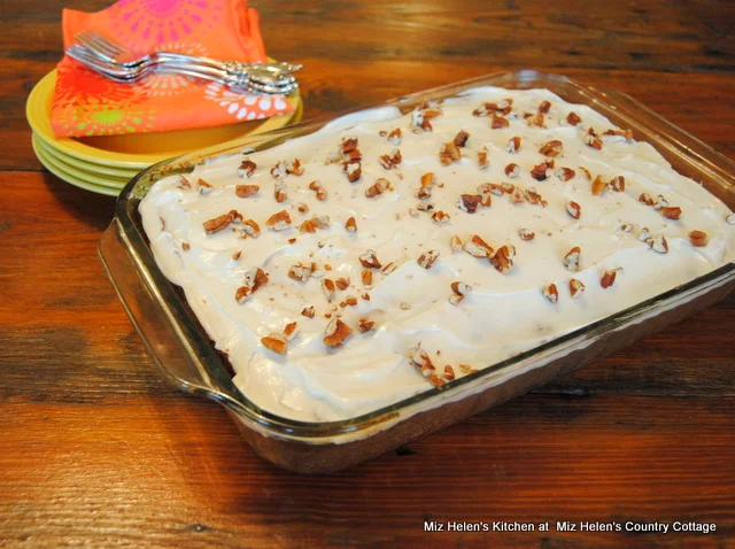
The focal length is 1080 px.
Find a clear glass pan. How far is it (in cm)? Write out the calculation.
Pixel: (431, 406)
Endpoints: (151, 355), (734, 208)
Apparent size = √((734 - 151)² + (355 - 208)²) = 601 px
Physical size ≈ 32.8 cm
Distance from the camera = focal length · physical size / apparent size = 1080 · 32.8 / 601 = 58.9 cm
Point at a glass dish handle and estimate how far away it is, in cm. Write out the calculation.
Pixel: (149, 315)
Endpoints: (103, 234), (204, 395)
Apparent size = √((204 - 103)² + (395 - 234)²) = 190 px
Physical size ≈ 10.4 cm
Distance from the camera = focal length · physical size / apparent size = 1080 · 10.4 / 190 = 59.1 cm
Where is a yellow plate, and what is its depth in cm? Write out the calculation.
Pixel: (140, 144)
Endpoints: (32, 128), (296, 121)
Apparent size = √((296 - 32)² + (128 - 121)²) = 264 px
Physical size ≈ 18.7 cm
Distance from the camera = focal length · physical size / apparent size = 1080 · 18.7 / 264 = 76.5 cm
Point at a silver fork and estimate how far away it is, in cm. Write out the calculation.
Pixel: (186, 69)
Endpoints: (67, 53), (296, 85)
Apparent size = √((296 - 67)² + (85 - 53)²) = 231 px
Physical size ≈ 16.8 cm
Distance from the camera = focal length · physical size / apparent size = 1080 · 16.8 / 231 = 78.5 cm
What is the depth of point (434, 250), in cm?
63.0
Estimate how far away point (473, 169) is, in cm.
70.1
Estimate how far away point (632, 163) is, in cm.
71.3
